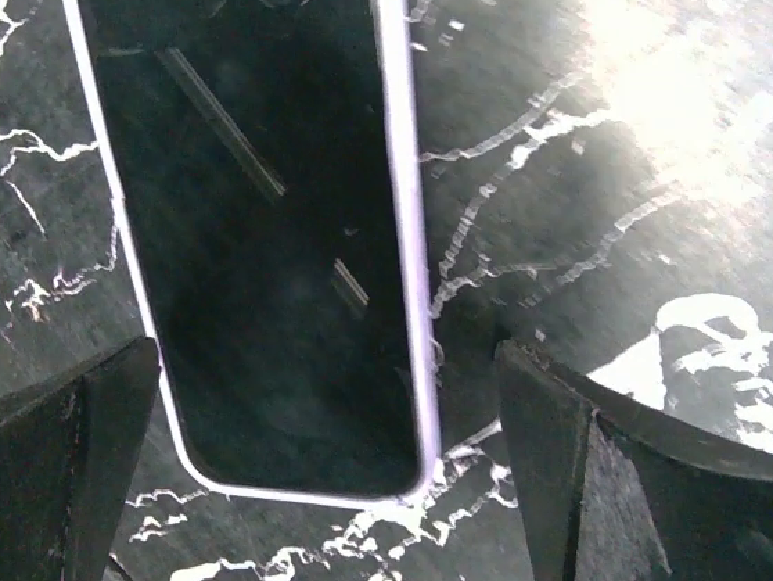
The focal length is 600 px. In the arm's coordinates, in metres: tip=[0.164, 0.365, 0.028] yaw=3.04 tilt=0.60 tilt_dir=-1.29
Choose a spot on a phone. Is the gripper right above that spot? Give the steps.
Phone: at (241, 38)
Going straight down, the gripper lands at: (330, 338)
Offset right in the image ≈ -0.019 m
Offset up in the image ≈ 0.072 m
Image right, in the arm's axes = (cos(yaw), sin(yaw)) = (cos(3.04), sin(3.04)) = (-0.995, 0.101)
Image up, in the arm's axes = (-sin(yaw), cos(yaw)) = (-0.101, -0.995)
Move = offset right × image right + offset up × image up = -0.019 × (-0.995, 0.101) + 0.072 × (-0.101, -0.995) = (0.012, -0.074) m
New position = tip + move = (0.164, 0.365) + (0.012, -0.074) = (0.176, 0.291) m
Distance to move = √(0.012² + (-0.074)²) = 0.075 m
Lined up (within 0.02 m)? 0.075 ≥ 0.02, so no
